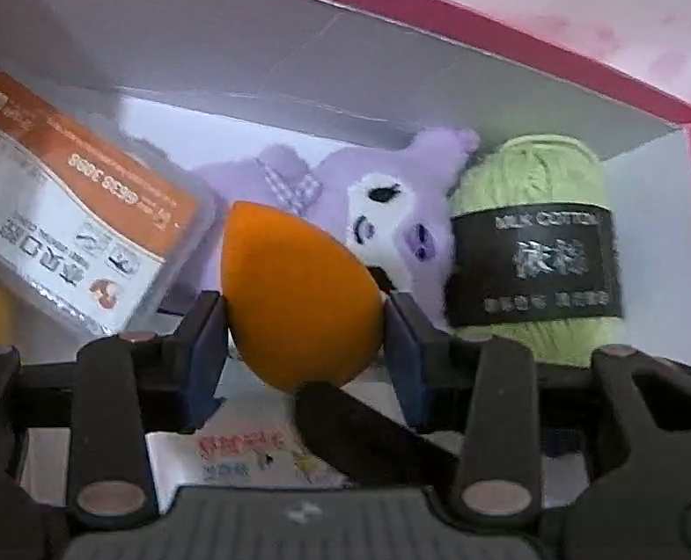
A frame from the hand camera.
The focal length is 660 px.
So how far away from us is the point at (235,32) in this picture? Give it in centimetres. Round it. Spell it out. eighteen centimetres
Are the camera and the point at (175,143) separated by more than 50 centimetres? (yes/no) no
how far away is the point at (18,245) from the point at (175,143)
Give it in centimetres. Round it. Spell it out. eight centimetres
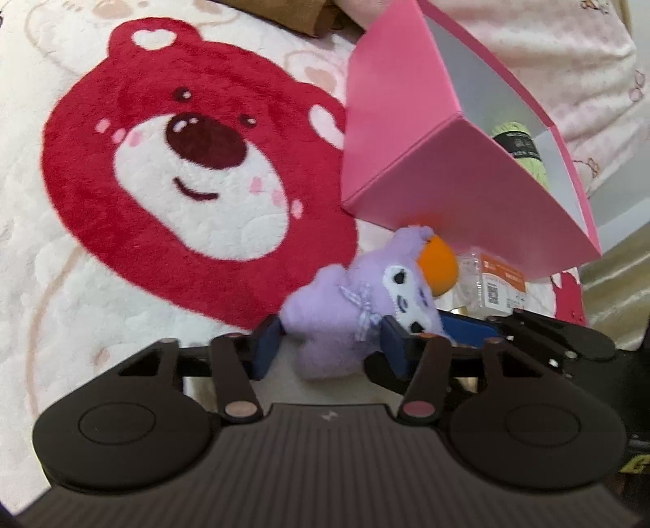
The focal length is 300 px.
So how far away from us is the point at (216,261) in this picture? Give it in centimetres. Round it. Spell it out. fifteen centimetres
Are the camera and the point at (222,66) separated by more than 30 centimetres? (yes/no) no
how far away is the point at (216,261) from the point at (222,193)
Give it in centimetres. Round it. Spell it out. four centimetres
